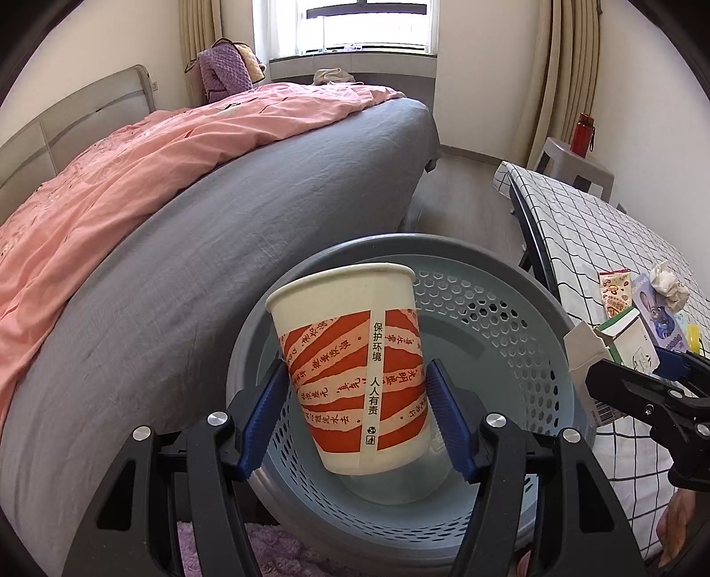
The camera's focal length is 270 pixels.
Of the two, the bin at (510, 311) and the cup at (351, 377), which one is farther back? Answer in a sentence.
When the bin at (510, 311) and the cup at (351, 377) are compared by camera distance, the farther is the bin.
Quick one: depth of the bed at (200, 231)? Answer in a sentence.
Along the camera's viewing axis, the bed at (200, 231) is 23.7cm out.
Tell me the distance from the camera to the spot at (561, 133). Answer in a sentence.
The distance from the camera to the spot at (561, 133) is 106.8cm.
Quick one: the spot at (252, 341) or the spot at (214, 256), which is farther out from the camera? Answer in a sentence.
Of the spot at (214, 256) and the spot at (252, 341), the more distant from the viewpoint is the spot at (214, 256).
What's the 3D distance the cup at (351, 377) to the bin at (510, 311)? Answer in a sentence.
In the real scene, the cup at (351, 377) and the bin at (510, 311) are separated by 20.4cm, point to point.
